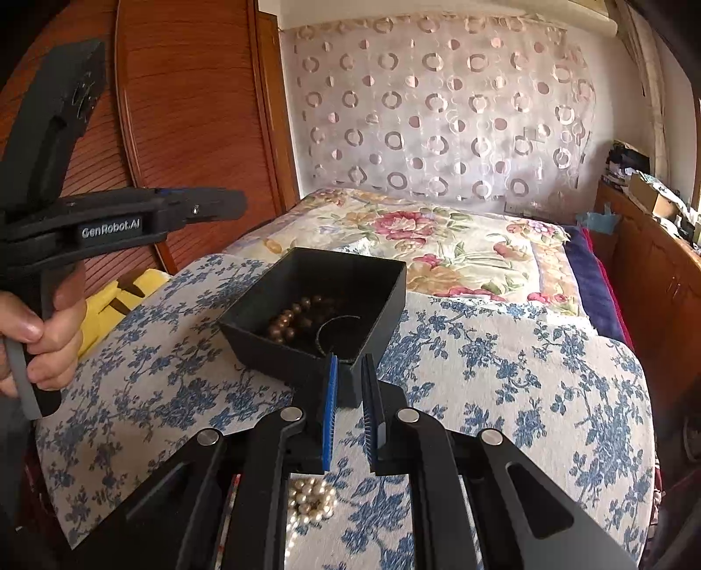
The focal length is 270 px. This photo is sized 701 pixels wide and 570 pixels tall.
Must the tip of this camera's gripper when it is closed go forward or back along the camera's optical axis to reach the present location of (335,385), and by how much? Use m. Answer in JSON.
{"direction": "back", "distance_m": 0.031}

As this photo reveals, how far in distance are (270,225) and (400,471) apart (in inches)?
45.36

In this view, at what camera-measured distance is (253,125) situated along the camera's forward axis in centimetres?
103.0

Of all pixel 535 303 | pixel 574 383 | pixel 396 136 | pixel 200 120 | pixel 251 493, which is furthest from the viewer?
pixel 396 136

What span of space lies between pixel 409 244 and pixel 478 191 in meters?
1.199

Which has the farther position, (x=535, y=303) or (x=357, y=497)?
(x=535, y=303)

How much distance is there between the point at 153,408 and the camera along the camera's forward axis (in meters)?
0.199

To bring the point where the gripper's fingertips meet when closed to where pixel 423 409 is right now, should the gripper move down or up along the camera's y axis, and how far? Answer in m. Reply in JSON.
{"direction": "down", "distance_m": 0.050}

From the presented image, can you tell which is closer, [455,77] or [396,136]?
[455,77]

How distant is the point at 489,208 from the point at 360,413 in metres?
2.026

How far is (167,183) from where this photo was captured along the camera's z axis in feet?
2.435

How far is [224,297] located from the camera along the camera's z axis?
332 mm

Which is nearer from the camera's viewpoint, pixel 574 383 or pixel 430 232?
pixel 574 383

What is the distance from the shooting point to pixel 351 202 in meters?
1.311

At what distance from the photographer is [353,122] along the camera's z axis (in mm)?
1768

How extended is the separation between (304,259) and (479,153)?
185.8 centimetres

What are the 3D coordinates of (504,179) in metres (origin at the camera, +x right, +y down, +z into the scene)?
(1.113, -0.833, 1.582)

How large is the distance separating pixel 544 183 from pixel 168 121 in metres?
2.171

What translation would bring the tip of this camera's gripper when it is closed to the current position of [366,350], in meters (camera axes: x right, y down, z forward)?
(0.011, 0.001, 0.052)

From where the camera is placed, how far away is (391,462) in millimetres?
68

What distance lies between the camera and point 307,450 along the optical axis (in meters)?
0.067

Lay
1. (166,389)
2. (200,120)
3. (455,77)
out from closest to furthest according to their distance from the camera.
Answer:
1. (166,389)
2. (200,120)
3. (455,77)

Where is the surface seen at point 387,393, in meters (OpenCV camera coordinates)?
(0.014, 0.037, 0.097)

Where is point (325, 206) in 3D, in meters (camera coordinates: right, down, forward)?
(-0.117, -0.432, 1.260)

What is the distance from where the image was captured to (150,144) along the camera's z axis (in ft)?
2.024

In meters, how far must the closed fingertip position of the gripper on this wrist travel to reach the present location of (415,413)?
0.052

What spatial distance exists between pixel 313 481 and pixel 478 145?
2029 mm
